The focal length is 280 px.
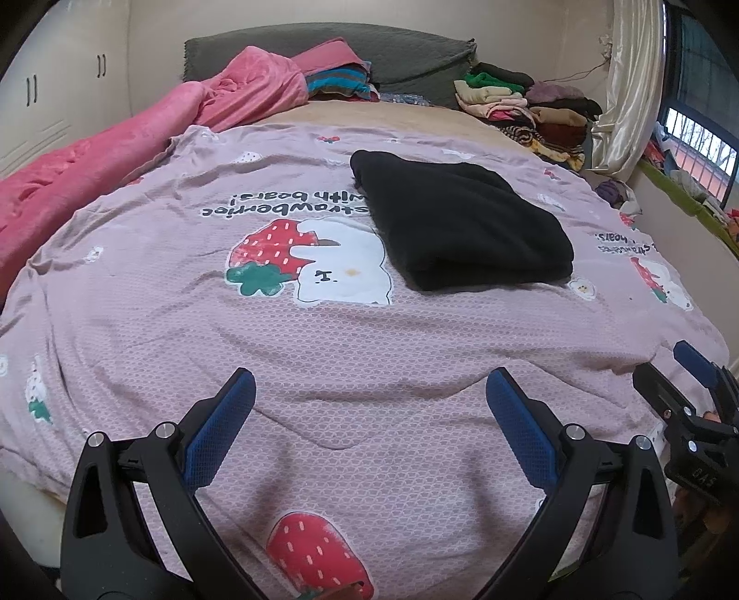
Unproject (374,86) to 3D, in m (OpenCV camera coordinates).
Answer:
(0.036, -1.442, 1.594)

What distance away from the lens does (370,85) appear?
1.514 m

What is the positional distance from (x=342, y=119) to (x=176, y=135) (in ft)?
1.905

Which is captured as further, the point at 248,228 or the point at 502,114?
the point at 502,114

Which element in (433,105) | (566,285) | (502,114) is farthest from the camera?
(433,105)

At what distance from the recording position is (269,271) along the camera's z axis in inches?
9.45

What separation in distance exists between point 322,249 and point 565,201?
0.554m

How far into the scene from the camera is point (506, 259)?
0.229 meters

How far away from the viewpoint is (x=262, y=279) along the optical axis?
9.11 inches

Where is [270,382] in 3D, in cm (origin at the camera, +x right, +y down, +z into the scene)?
(-5.9, 5.3, 15.8)

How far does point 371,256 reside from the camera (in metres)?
0.267

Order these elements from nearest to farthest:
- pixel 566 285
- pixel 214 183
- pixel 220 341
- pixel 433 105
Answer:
pixel 220 341 → pixel 566 285 → pixel 214 183 → pixel 433 105

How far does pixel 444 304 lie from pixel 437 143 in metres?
0.565

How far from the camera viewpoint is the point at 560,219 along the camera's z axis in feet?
1.304

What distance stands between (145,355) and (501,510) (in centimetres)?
24.8

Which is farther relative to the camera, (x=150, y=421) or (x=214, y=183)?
(x=214, y=183)

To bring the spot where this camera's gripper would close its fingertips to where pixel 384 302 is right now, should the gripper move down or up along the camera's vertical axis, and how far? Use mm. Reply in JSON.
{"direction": "up", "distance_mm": 29}

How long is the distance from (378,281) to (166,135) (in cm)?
68.4

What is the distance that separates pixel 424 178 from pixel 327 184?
0.478 ft

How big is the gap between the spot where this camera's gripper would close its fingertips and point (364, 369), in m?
0.044

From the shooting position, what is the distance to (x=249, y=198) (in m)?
0.333

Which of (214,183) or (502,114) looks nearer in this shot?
(214,183)

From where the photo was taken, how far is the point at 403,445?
0.472ft

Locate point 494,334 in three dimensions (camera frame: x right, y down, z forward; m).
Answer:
(0.094, 0.030, 0.197)

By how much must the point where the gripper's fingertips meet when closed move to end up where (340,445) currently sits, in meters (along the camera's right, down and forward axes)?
(-0.015, 0.048, 0.009)

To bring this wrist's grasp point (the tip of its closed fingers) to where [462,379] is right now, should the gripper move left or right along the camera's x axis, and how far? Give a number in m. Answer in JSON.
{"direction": "right", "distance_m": 0.060}

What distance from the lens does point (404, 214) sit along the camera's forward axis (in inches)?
9.75
